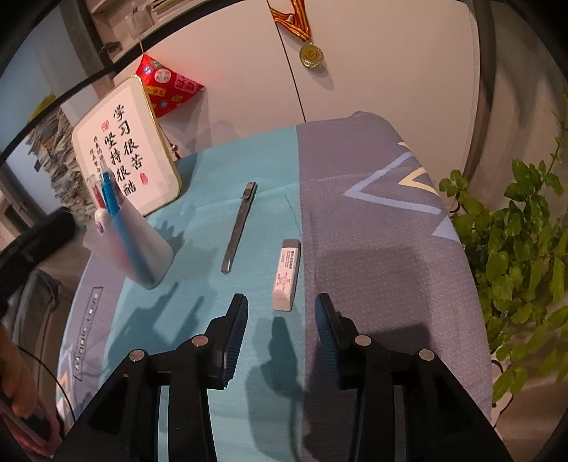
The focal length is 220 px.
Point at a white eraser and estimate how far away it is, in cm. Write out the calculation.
Location: (287, 274)
Opposite edges: (275, 273), (297, 276)
Size in the image = √((297 − 275)² + (276 − 273)²) = 22 px
Real size ≈ 1.9 cm
Depth = focal length × real size / size in the image = 220 × 1.9 / 22 = 19.0 cm
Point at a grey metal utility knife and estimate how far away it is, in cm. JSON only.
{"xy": [239, 227], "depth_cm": 23.9}
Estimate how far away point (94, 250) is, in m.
0.154
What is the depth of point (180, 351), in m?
0.069
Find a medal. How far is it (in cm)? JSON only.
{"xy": [311, 55], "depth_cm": 36.0}
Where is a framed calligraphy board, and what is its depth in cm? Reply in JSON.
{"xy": [124, 149], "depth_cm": 26.8}
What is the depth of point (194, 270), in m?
0.225
